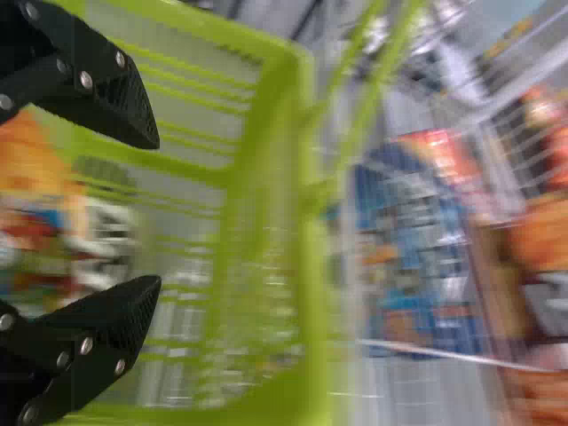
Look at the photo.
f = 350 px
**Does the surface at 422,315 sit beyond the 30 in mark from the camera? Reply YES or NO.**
NO.

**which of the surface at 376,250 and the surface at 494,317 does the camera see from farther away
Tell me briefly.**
I think the surface at 376,250.

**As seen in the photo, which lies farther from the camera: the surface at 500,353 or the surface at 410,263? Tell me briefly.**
Farther: the surface at 410,263

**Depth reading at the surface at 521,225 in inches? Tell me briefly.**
Depth: 12 in.

